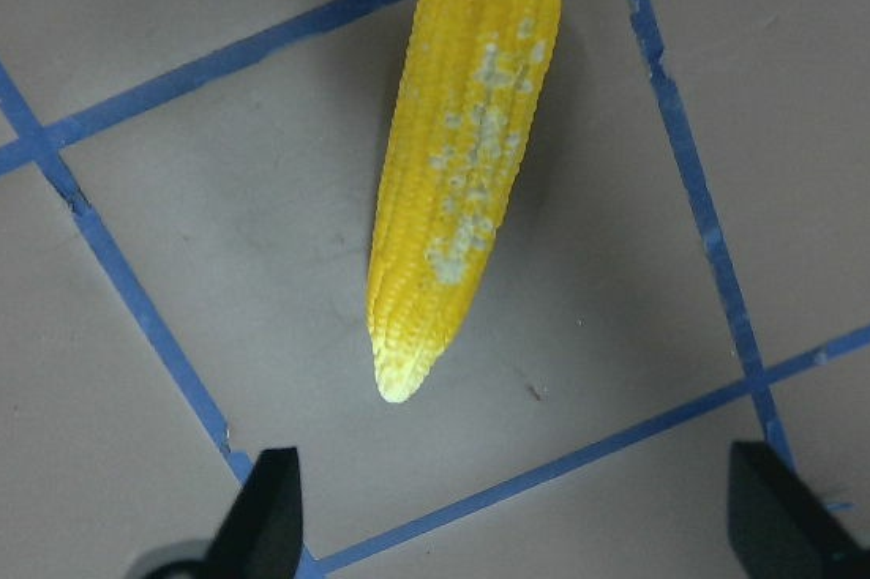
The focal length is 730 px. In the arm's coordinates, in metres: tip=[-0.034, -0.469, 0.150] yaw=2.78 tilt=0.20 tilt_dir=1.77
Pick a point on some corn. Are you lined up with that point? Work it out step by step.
Corn: pixel (457, 185)
Spot straight below the gripper: (453, 270)
Offset right in the picture ≈ 0.001 m
Offset up in the picture ≈ 0.034 m
Picture right, in the arm's axes = (cos(yaw), sin(yaw)) = (cos(2.78), sin(2.78)) = (-0.935, 0.354)
Picture up, in the arm's axes = (-sin(yaw), cos(yaw)) = (-0.354, -0.935)
Move = offset right × picture right + offset up × picture up = 0.001 × (-0.935, 0.354) + 0.034 × (-0.354, -0.935) = (-0.013, -0.031) m
New position = tip + move = (-0.034, -0.469) + (-0.013, -0.031) = (-0.047, -0.500) m
Length of the move = √((-0.013)² + (-0.031)²) = 0.034 m
Lined up (within 0.02 m)? 0.034 ≥ 0.02, so no
